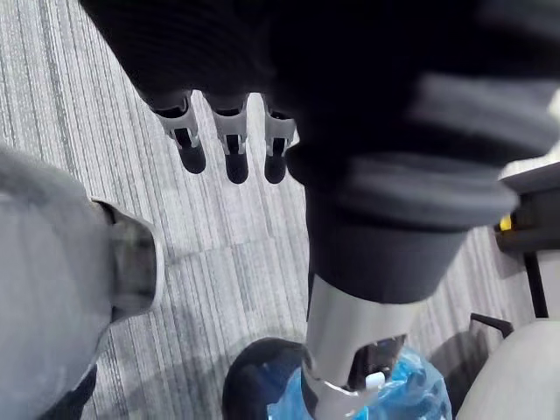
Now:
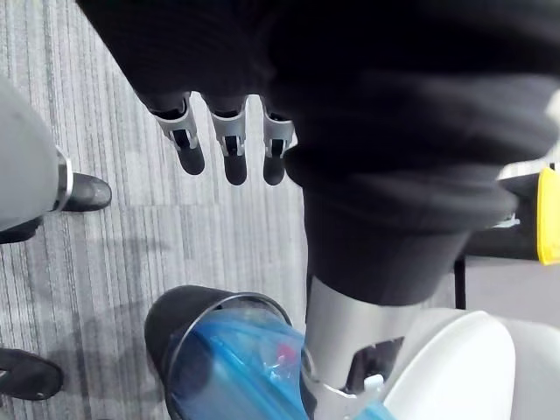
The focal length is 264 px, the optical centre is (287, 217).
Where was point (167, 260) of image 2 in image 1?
[225, 317]
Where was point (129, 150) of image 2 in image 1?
[165, 188]
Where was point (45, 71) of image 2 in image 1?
[54, 106]
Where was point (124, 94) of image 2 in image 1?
[151, 121]
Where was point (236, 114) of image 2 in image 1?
on the gripper
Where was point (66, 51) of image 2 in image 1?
[78, 79]
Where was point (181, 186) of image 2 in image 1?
[229, 223]
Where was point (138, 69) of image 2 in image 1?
on the gripper
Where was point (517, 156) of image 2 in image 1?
on the gripper
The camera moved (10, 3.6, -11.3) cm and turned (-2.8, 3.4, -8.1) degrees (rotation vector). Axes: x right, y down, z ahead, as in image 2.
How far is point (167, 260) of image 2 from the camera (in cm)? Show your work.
Match in image 1: (225, 317)
Lens distortion: small
With the camera's turn undone = (225, 317) rotated by (2.8, -3.4, 8.1) degrees = (197, 293)
Disparity in y = 293 - 260 = 33 px
Pixels from centre = 293 - 217 = 76 px
Depth = (focal length × move down - pixels from centre × move ahead) / disparity = (264 × 3.6 - 76 × (-11.3)) / 33 = (950.4 - (-858.8)) / 33 = 1809.2 / 33 = 54.8 cm
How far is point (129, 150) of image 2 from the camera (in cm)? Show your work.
Match in image 1: (165, 188)
Lens distortion: small
With the camera's turn undone = (165, 188) rotated by (2.8, -3.4, 8.1) degrees = (151, 155)
Disparity in x = 151 - 129 = 22 px
Pixels from centre = 151 - 287 = -136 px
Depth = (focal length × move right - pixels from centre × move ahead) / disparity = (264 × 10 - (-136) × (-11.3)) / 22 = (2640 - 1536.8) / 22 = 1103.2 / 22 = 50.1 cm
